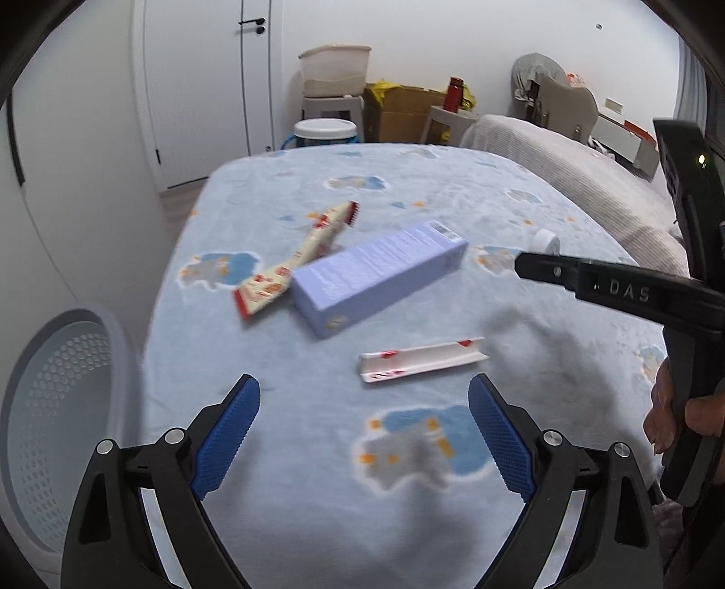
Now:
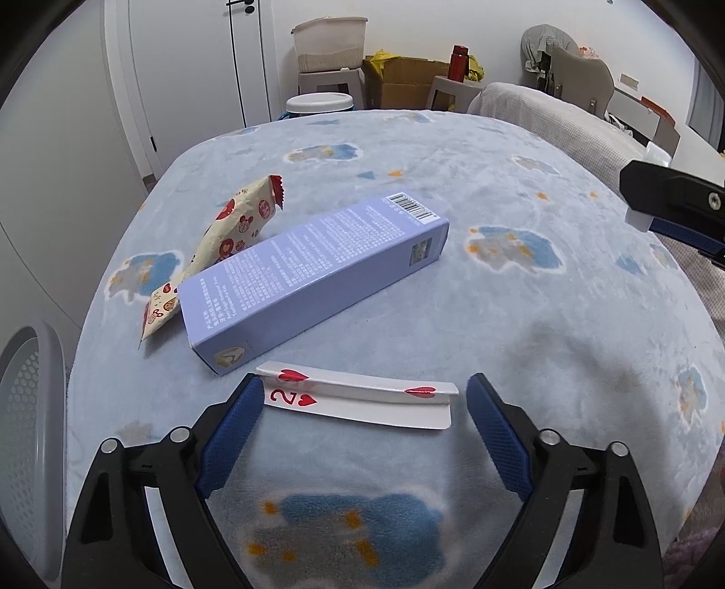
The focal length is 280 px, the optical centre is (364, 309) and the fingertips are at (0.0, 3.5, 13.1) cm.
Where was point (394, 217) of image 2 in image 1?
[435, 237]
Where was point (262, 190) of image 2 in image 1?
[345, 211]
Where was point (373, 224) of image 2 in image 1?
[423, 241]
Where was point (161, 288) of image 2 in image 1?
[251, 278]
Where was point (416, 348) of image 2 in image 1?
[454, 320]
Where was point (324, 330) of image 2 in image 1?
[394, 309]
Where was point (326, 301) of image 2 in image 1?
[398, 289]
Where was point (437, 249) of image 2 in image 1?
[459, 260]
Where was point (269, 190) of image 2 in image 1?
[347, 213]
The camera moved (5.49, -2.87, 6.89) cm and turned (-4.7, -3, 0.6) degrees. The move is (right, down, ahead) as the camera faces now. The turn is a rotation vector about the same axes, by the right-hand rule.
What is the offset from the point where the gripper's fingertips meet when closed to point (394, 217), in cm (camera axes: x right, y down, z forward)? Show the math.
In image 1: (435, 237)
Lens distortion: small
Without the rotation = (435, 237) rotated by (4.7, 3, -0.6) degrees = (452, 210)
Disparity in x = 452 − 394 = 58 px
Pixels from centre = 452 − 364 = 88 px
Depth = (focal length × move right − pixels from centre × move ahead) ÷ disparity = (280 × 5.49 − 88 × 6.89) ÷ 58 = (1537.2 − 606.32) ÷ 58 = 930.88 ÷ 58 = 16.0 cm
Right of the camera ≈ 1.8 cm
Down from the camera ≈ -5.6 cm
Offset = (right, down, depth) − fingertips = (1.8, -5.6, 16.0) − (0.0, 3.5, 13.1) = (1.8, -9.1, 2.9) cm
Between the fingers? no
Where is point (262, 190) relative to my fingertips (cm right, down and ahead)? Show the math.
In image 1: (345, 211)
Lens distortion: too large to triangulate
Depth ≈ 15.0 cm
Right of the camera ≈ -6.2 cm
Down from the camera ≈ -7.2 cm
Offset = (right, down, depth) − fingertips = (-6.2, -7.2, 15.0) − (0.0, 3.5, 13.1) = (-6.2, -10.7, 1.9) cm
Between the fingers? no
